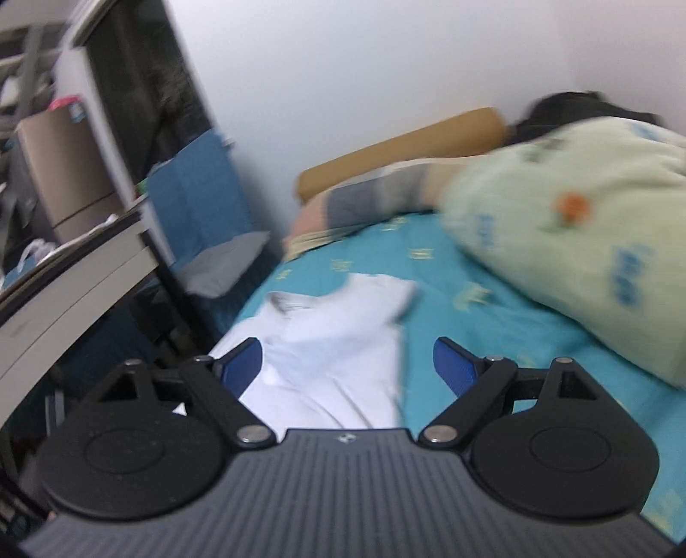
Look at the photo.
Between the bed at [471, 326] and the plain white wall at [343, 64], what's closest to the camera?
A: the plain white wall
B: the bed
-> B
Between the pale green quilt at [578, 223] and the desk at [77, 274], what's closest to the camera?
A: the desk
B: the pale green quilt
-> B
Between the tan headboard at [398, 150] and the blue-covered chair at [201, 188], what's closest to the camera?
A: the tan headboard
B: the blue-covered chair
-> A
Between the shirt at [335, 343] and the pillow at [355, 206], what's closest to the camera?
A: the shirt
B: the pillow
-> A
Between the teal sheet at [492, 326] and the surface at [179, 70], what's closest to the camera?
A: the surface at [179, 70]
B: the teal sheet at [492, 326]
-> B
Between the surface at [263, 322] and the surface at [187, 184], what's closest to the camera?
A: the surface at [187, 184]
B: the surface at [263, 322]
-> B
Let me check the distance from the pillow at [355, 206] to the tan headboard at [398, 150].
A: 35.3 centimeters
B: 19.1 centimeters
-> A
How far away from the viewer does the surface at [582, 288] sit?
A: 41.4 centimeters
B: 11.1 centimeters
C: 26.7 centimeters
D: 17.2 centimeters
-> C
